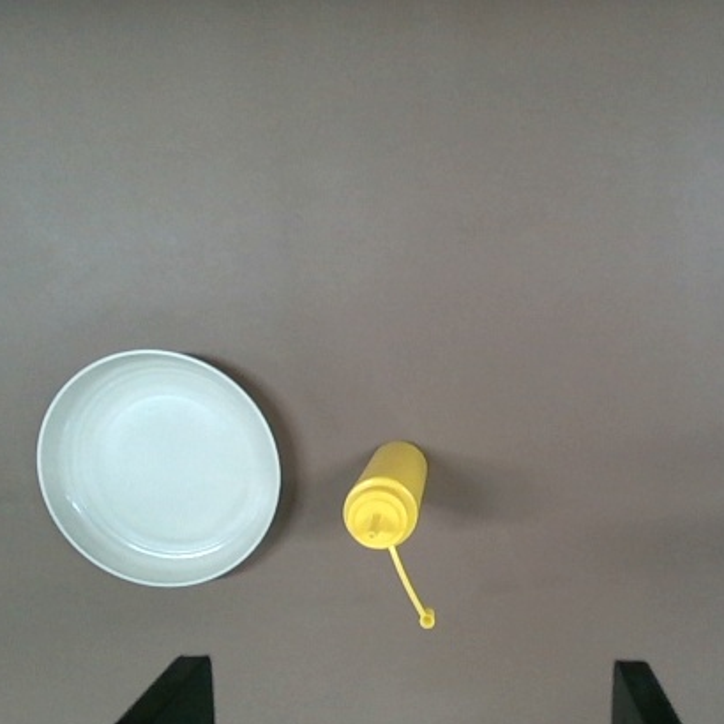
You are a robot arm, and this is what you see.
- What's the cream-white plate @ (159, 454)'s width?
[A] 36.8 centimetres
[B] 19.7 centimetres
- [B] 19.7 centimetres
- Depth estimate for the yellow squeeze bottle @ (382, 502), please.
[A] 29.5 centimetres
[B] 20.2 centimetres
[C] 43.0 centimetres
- [C] 43.0 centimetres
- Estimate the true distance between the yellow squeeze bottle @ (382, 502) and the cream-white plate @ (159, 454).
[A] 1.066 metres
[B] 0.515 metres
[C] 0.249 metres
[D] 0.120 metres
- [C] 0.249 metres
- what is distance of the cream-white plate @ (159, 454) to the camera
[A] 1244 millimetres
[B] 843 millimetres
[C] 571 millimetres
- [C] 571 millimetres
